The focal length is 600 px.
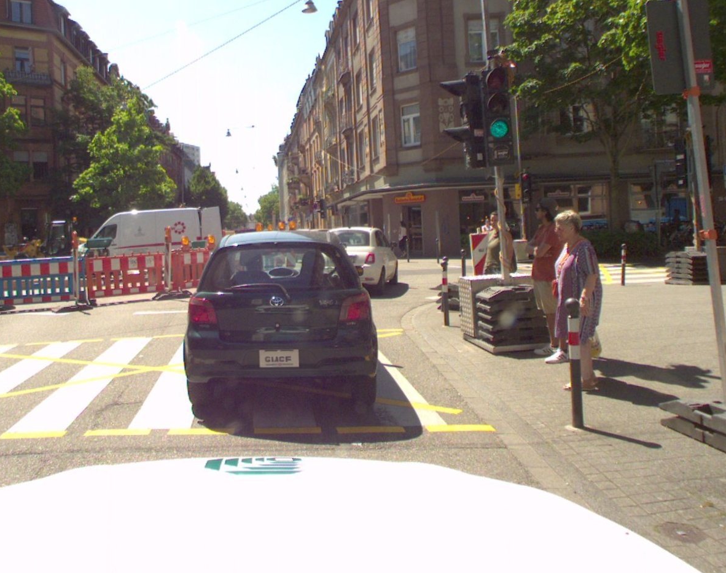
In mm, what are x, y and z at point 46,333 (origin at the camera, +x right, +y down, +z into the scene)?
(-5126, 784, 8921)

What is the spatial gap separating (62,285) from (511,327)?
14505 millimetres

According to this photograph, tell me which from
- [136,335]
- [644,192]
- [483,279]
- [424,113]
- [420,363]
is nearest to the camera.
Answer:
[420,363]

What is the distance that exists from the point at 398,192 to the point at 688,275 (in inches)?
593

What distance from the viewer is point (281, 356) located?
4719mm

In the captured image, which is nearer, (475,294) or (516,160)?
(475,294)

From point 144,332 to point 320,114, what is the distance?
4745cm

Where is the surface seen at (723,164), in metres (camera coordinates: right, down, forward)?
(14.63, -5.20, 28.17)

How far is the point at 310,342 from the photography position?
4.75 metres

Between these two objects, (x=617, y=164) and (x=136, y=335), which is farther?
(x=617, y=164)

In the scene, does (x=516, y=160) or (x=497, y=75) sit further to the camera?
(x=516, y=160)

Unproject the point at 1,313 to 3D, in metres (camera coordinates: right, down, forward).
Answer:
(-7.79, 0.62, 11.67)

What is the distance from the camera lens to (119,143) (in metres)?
31.4

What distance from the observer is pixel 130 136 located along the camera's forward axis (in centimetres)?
3138

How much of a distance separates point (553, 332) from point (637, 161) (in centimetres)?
2737

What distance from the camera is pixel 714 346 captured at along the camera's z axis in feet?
23.5

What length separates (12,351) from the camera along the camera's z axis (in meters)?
7.52

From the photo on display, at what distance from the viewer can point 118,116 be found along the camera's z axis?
31819mm

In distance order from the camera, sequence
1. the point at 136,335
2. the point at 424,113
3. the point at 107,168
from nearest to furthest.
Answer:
the point at 136,335, the point at 424,113, the point at 107,168

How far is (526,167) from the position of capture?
1131 inches

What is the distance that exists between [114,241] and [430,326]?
18491 millimetres

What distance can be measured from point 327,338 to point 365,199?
96.9ft

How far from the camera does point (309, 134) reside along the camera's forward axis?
6543cm
